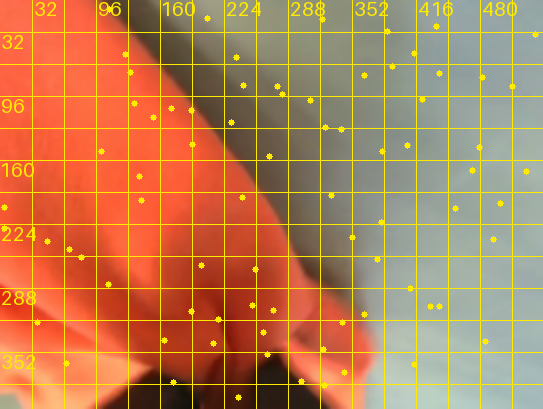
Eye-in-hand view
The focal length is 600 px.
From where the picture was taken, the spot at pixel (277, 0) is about 9 cm away.
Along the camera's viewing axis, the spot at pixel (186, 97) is 10 cm out.
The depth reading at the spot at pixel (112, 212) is 10 cm.
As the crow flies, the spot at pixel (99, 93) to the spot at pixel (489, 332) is 11 cm.
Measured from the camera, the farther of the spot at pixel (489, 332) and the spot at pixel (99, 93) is the spot at pixel (489, 332).
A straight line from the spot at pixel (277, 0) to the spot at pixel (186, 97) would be 2 cm long.
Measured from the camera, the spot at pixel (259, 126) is 11 cm away.
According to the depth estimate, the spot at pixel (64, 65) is 9 cm from the camera.
